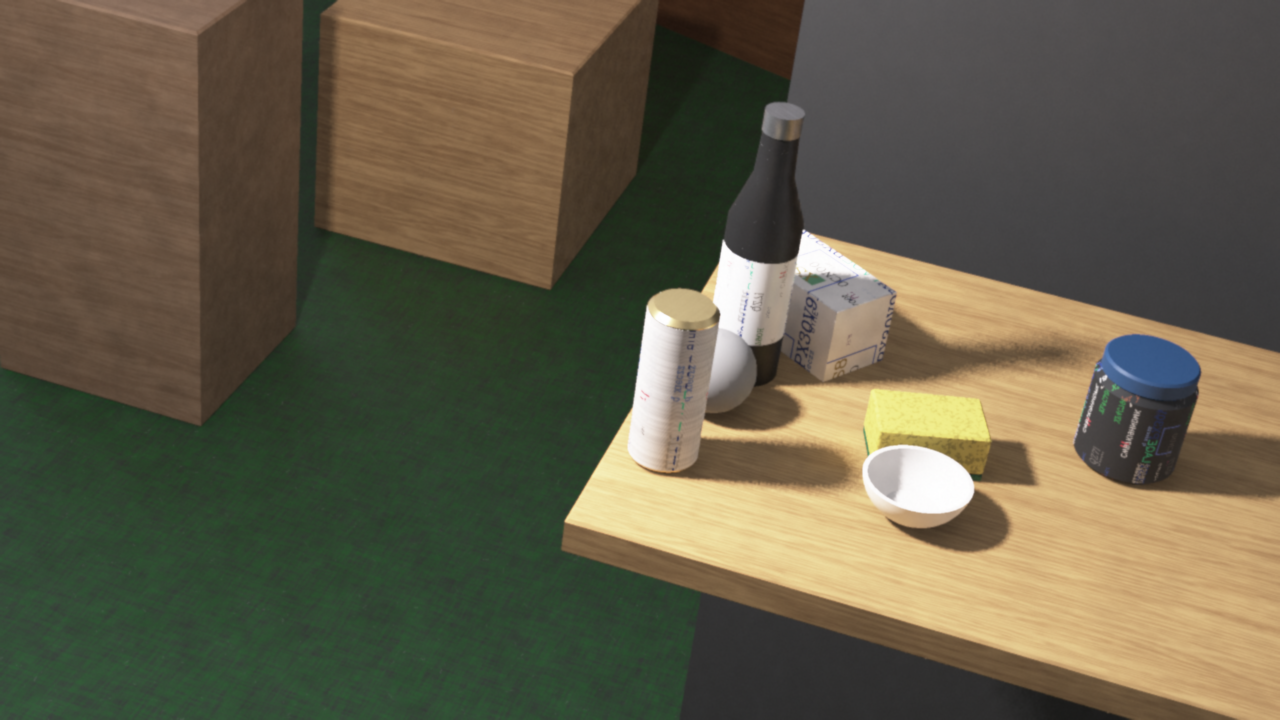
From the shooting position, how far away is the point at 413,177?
343.4 centimetres

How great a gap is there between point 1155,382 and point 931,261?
1.716 feet

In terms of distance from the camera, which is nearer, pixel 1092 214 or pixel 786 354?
pixel 786 354

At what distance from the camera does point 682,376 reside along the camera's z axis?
4.505 feet

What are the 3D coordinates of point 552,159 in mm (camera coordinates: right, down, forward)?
(-152, -349, 3327)

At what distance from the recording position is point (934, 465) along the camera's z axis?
4.713 ft

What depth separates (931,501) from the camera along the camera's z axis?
1428 millimetres

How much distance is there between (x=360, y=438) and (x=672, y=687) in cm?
70.8

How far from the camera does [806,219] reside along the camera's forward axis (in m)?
1.96

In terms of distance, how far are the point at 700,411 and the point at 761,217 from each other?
0.16 m

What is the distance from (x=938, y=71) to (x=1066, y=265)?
9.28 inches

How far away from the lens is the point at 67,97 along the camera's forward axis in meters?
2.76

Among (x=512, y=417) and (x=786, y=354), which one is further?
(x=512, y=417)

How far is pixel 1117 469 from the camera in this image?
1473 mm

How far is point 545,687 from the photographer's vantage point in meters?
2.60

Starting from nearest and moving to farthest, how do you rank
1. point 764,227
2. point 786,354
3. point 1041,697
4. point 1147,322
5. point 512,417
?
point 764,227 < point 786,354 < point 1147,322 < point 1041,697 < point 512,417

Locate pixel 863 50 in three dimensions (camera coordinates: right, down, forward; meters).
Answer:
(0.216, -0.299, 1.845)
